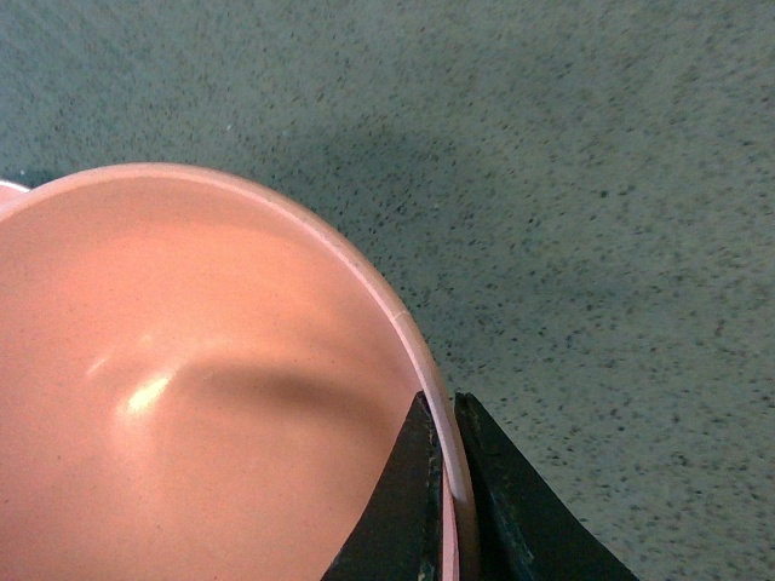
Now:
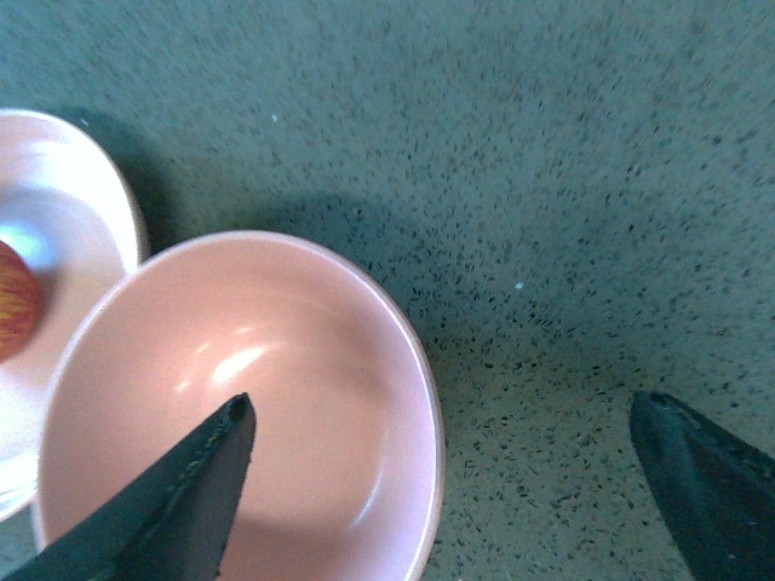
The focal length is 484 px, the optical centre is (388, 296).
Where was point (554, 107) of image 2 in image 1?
[465, 165]
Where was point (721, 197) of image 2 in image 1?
[607, 244]
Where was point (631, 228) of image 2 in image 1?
[532, 272]
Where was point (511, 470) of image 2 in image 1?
hidden
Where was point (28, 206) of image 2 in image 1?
out of view
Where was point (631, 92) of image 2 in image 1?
[531, 151]
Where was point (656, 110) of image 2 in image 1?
[553, 167]
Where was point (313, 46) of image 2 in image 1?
[256, 111]
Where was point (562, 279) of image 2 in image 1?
[474, 320]
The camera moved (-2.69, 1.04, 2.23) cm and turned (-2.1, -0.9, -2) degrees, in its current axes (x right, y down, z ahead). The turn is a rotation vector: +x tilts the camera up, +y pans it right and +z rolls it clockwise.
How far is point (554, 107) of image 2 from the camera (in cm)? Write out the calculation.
Match in image 1: (465, 165)
Lens distortion: small
With the camera's turn undone = (465, 165) rotated by (2.1, 0.9, 2) degrees = (479, 148)
Disparity in x = 479 − 554 = -75 px
Pixels from centre = 479 − 388 = 91 px
Depth = (focal length × move right − pixels from centre × move ahead) ÷ disparity = (484 × (-2.69) − 91 × 2.23) ÷ (-75) = (-1301.96 − 202.93) ÷ (-75) = -1504.89 ÷ (-75) = 20.1 cm
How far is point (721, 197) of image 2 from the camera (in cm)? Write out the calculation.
Match in image 1: (607, 244)
Lens distortion: small
With the camera's turn undone = (607, 244) rotated by (2.1, 0.9, 2) degrees = (619, 233)
Disparity in x = 619 − 721 = -102 px
Pixels from centre = 619 − 388 = 231 px
Depth = (focal length × move right − pixels from centre × move ahead) ÷ disparity = (484 × (-2.69) − 231 × 2.23) ÷ (-102) = (-1301.96 − 515.13) ÷ (-102) = -1817.09 ÷ (-102) = 17.8 cm
